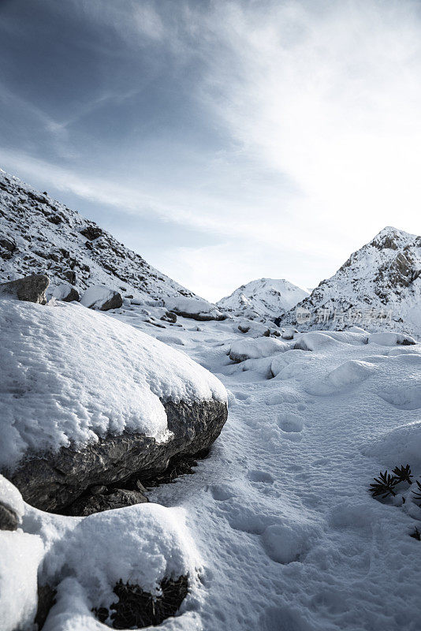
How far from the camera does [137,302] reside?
18.2m

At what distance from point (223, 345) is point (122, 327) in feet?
22.9

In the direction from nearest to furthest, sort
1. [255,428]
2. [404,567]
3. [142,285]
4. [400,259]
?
[404,567], [255,428], [142,285], [400,259]

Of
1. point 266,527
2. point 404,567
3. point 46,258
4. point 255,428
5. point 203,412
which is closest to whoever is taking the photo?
point 404,567

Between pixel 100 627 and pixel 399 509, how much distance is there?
8.53ft

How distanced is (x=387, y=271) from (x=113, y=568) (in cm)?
4491

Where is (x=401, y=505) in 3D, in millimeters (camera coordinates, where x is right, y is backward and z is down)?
(1834, -2584, 1819)

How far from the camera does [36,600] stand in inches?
54.2

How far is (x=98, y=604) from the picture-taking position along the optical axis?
1.54 meters

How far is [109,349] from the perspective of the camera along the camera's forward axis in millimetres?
3182

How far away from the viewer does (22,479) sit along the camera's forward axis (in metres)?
1.81

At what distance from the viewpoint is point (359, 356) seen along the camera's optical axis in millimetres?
7023

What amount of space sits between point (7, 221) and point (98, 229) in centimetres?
1216

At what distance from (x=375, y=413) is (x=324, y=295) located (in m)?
39.2

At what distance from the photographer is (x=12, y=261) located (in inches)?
799

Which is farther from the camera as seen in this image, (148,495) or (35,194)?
(35,194)

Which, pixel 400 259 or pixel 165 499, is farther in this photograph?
pixel 400 259

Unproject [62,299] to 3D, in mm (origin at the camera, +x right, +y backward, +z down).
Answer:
(-7361, -13414, -805)

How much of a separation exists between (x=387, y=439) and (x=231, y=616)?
106 inches

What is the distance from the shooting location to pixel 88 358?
2.81m

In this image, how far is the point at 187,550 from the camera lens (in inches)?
76.9

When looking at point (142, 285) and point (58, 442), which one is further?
point (142, 285)

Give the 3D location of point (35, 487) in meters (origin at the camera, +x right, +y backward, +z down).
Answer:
(-1.20, -1.85, 1.17)
